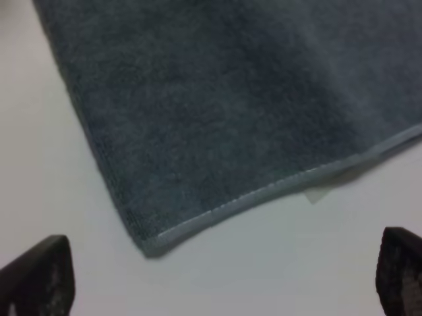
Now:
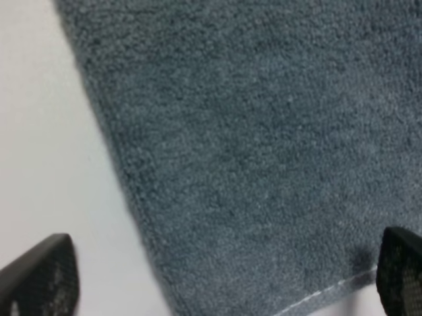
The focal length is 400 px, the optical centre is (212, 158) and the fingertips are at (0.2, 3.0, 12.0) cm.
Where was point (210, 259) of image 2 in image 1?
[145, 189]
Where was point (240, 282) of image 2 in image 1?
[163, 203]
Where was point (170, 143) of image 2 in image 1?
[120, 128]
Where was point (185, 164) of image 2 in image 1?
[129, 139]
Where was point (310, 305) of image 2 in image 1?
[205, 218]
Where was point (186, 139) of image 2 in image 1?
[129, 126]
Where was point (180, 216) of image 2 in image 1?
[127, 166]
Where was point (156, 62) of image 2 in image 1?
[111, 87]
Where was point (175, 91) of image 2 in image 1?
[122, 101]
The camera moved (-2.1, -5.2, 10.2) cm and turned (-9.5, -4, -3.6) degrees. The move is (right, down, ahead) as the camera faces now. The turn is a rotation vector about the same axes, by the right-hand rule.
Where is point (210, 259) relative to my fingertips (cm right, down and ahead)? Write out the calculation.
Match in image 1: (145, 189)
Lens distortion: small
Without the rotation = (145, 189) rotated by (9.5, 4, 3.6) degrees = (174, 119)
Shift in y = 119 - 259 = -140 px
Pixels from centre = 119 - 158 = -39 px
Depth = (focal length * move down - pixels from centre * move ahead) / shift = (400 * (-5.2) - (-39) * 10.2) / (-140) = (-2080 - (-397.8)) / (-140) = -1682.2 / (-140) = 12.0 cm
Right of the camera = (x - centre x) * depth / focal length = (210 - 212) * 12.0 / 400 = -0.1 cm
Down from the camera = (y - centre y) * depth / focal length = (259 - 158) * 12.0 / 400 = 3.0 cm
Offset = (right, down, depth) - fingertips = (-0.1, 3.0, 12.0) - (0.2, 3.0, 12.0) = (-0.3, 0.0, 0.0) cm
If I closed now, would that point be between the fingertips? yes
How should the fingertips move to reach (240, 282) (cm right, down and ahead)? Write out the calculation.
Match in image 1: (163, 203)
Lens distortion: small
Without the rotation = (163, 203) rotated by (9.5, 4, 3.6) degrees = (191, 134)
Shift in y = 134 - 282 = -148 px
Pixels from centre = 134 - 158 = -24 px
Depth = (focal length * move down - pixels from centre * move ahead) / shift = (400 * (-5.2) - (-24) * 10.2) / (-148) = (-2080 - (-244.8)) / (-148) = -1835.2 / (-148) = 12.4 cm
Right of the camera = (x - centre x) * depth / focal length = (240 - 212) * 12.4 / 400 = 0.9 cm
Down from the camera = (y - centre y) * depth / focal length = (282 - 158) * 12.4 / 400 = 3.8 cm
Offset = (right, down, depth) - fingertips = (0.9, 3.8, 12.4) - (0.2, 3.0, 12.0) = (0.7, 0.8, 0.4) cm
If I closed now, would that point be between the fingertips? yes
